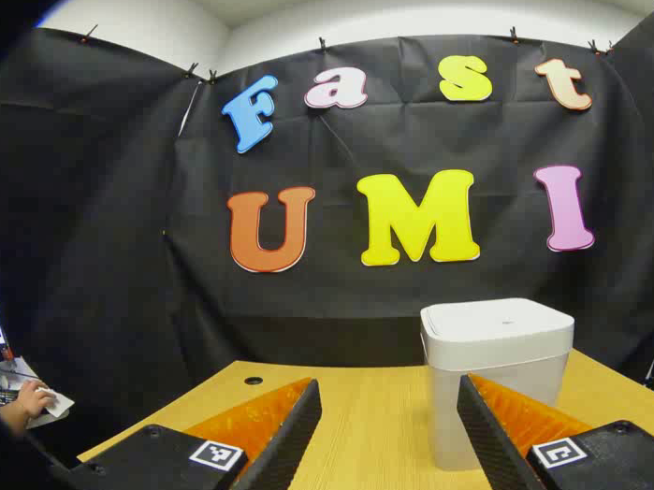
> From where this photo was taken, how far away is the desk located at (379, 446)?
413 mm.
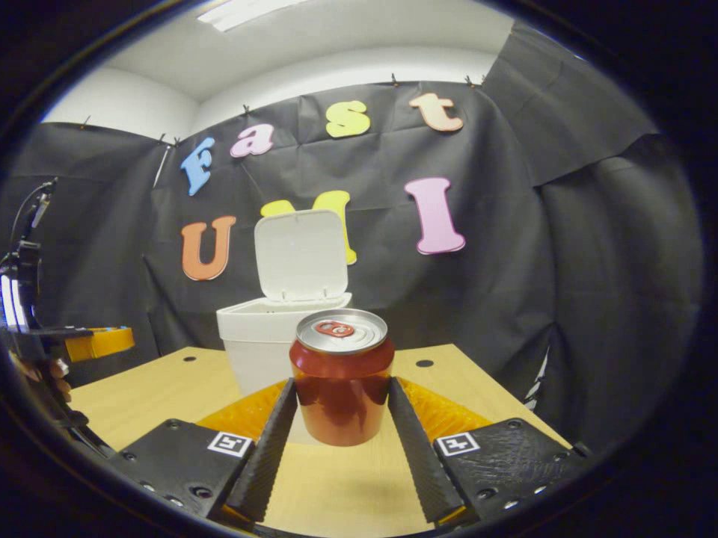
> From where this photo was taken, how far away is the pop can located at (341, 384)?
103 mm.
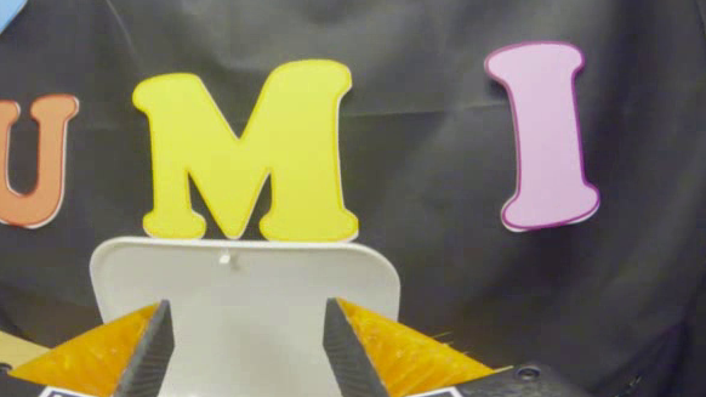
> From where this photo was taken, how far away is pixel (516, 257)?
563 mm.
